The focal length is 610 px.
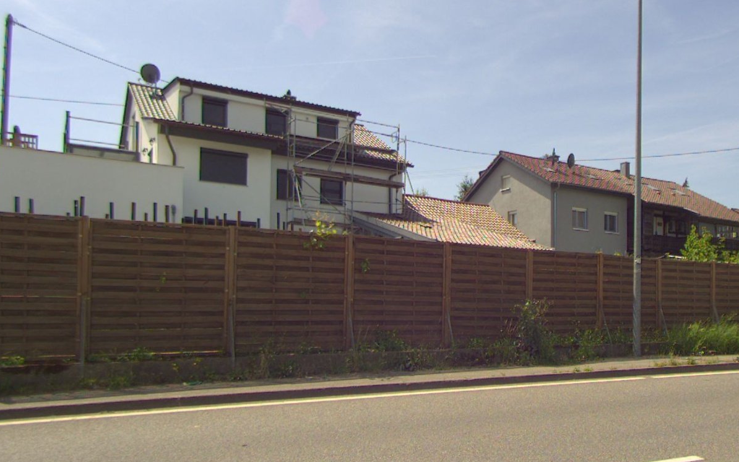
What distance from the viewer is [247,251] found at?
9.38 m

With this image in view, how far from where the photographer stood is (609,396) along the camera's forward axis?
25.3ft

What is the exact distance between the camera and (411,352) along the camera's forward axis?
10064 mm

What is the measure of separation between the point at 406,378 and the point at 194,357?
9.73 ft

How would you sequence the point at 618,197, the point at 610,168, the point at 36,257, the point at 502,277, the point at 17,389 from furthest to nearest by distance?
the point at 610,168, the point at 618,197, the point at 502,277, the point at 36,257, the point at 17,389

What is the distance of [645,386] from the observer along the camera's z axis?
331 inches

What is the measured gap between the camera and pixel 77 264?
8424 millimetres

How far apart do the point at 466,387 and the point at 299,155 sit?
1997cm

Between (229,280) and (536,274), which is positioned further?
(536,274)

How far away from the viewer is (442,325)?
34.9ft

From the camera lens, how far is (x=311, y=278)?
384 inches

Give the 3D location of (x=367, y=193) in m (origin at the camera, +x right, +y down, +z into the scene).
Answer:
(-0.04, -1.64, 28.53)

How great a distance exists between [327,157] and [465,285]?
1757 centimetres

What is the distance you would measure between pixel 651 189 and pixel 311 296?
36.4 metres

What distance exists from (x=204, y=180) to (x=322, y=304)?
14719 mm

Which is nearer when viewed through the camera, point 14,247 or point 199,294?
point 14,247

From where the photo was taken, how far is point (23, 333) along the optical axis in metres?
8.16

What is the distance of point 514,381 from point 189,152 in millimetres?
17369

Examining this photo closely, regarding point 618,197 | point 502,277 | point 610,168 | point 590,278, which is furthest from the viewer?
point 610,168

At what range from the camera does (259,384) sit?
313 inches

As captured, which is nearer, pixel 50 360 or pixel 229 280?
pixel 50 360

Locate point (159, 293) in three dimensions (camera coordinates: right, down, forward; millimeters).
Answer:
(-2903, 852, 8821)

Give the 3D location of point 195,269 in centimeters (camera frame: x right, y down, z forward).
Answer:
(-247, 54, 904)
